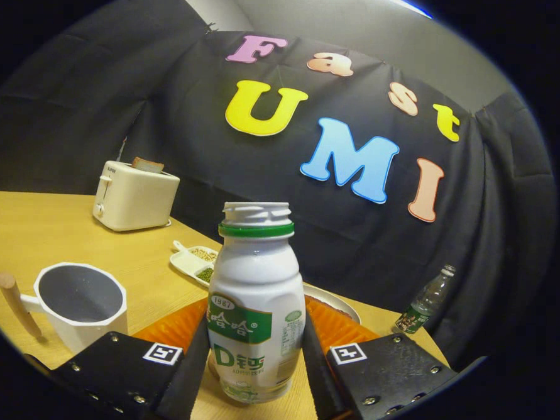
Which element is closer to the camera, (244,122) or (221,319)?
(221,319)

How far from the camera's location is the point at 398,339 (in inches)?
2.67

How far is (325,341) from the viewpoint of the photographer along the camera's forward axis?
83 mm

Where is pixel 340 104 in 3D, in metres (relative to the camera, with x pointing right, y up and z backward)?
(0.235, 0.445, -0.648)

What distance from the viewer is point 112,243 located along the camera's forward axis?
0.33 metres

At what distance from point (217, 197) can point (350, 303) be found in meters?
0.58

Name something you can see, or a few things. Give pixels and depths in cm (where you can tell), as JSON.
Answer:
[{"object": "plate", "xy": [339, 301]}, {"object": "orange ribbed coaster", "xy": [336, 326], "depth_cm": 9.6}, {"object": "yoghurt-drink bottle", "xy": [254, 298], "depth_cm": 8.6}, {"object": "white mug", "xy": [82, 304]}, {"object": "wooden tabletop", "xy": [34, 229]}]

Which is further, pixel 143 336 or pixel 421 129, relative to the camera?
pixel 421 129

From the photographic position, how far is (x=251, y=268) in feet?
0.30

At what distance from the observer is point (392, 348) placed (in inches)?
2.45

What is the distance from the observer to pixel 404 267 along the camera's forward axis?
648 mm

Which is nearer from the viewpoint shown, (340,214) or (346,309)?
(346,309)

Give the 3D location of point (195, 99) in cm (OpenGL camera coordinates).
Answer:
(-33.6, 53.5, -69.1)

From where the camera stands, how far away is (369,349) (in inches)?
2.57

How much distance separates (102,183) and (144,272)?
0.29 meters

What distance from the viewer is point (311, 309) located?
11.8 cm

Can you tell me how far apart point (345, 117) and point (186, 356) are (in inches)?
31.30

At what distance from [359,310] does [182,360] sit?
51.4 centimetres
